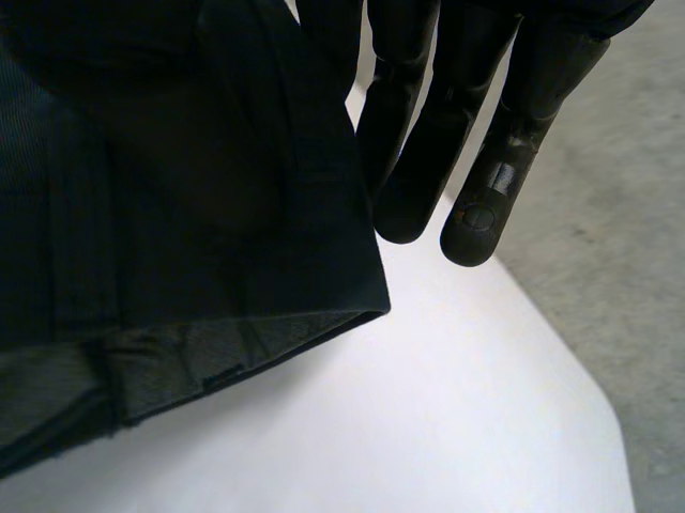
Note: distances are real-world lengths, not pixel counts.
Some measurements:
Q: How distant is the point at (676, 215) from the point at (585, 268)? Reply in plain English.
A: Taking depth into account, the point at (585, 268) and the point at (676, 215) are 11.6 cm apart.
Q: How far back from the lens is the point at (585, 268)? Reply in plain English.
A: The point at (585, 268) lies at roughly 56.0 cm from the camera.
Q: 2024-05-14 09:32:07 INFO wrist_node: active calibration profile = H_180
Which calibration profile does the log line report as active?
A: The log line reports H_180 as the active calibration profile.
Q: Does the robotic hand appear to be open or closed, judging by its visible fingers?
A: Open, with fingers extended
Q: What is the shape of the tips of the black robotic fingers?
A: Rounded
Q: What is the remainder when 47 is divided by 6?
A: The remainder when 47 is divided by 6 is 5.
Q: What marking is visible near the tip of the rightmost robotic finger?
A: A small circle
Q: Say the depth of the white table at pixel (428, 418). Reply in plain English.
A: The white table at pixel (428, 418) lies at roughly 28.1 cm from the camera.
